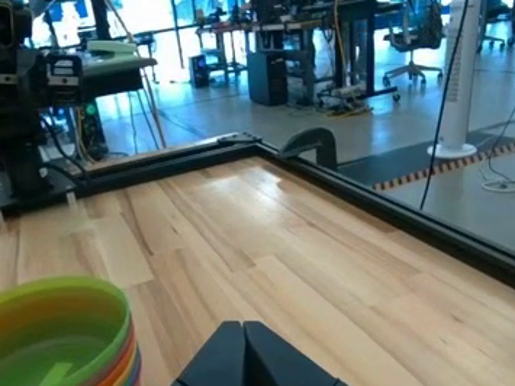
How far is it from the fingertips to the green bowl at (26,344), in millimetres? No need to be exact. 246 mm
